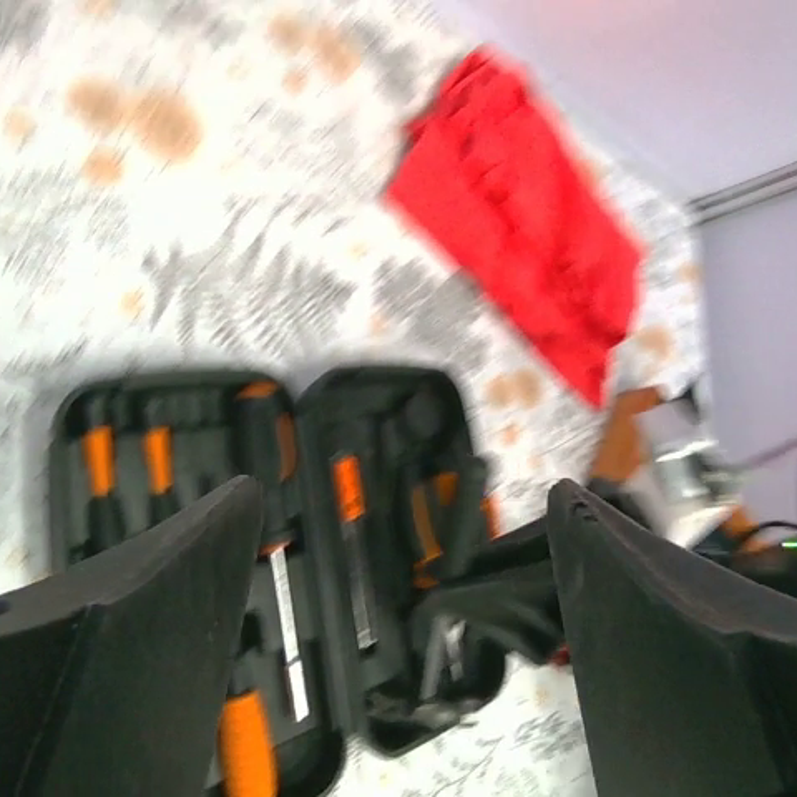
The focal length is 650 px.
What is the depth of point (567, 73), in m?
0.687
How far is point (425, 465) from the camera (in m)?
0.479
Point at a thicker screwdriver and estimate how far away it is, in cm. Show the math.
Location: (268, 424)
Edges: (263, 382), (294, 717)
Size in the image = √((294 − 263)² + (717 − 382)²) = 336 px
Physical size ≈ 19.8 cm
Depth = focal length × physical size / size in the image = 650 × 19.8 / 336 = 38.3 cm
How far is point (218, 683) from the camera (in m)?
0.119
